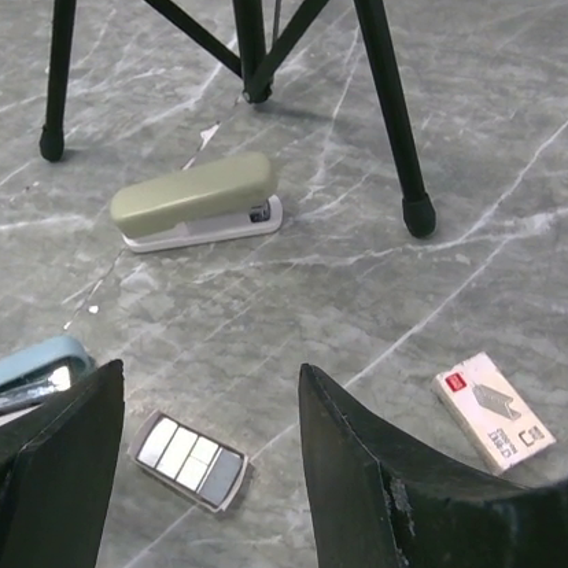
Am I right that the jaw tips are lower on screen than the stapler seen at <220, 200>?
Yep

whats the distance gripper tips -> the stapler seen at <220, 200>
Around 0.191 meters

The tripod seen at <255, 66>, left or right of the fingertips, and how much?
0.022 meters right

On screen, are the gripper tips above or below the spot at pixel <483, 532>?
Above

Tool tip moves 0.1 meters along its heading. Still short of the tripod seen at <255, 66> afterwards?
Yep

